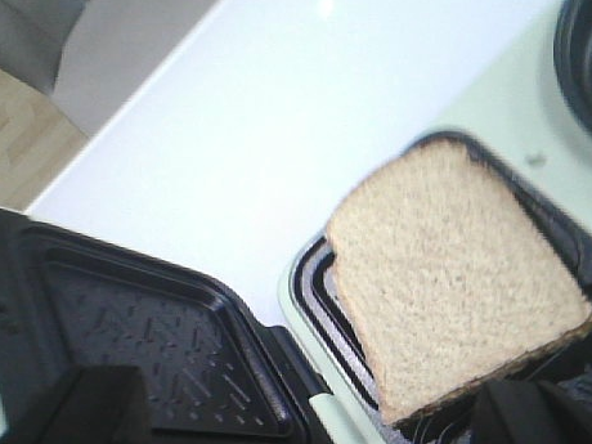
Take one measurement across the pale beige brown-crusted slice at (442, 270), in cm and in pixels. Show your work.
Physical size ≈ 10.1 cm
Endpoints: (349, 317), (534, 224)
Size in pixels = √((534 − 349)² + (317 − 224)²) = 207 px
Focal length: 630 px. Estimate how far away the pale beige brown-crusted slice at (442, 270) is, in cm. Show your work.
Distance = focal length × physical size ÷ size in pixels = 630 × 10.1 ÷ 207 = 30.7 cm
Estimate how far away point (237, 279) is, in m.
0.479
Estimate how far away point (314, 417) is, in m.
0.316
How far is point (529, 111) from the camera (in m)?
0.332
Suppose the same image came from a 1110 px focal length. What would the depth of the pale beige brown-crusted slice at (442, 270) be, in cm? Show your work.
Distance = focal length × physical size ÷ size in pixels = 1110 × 10.1 ÷ 207 = 54.2 cm
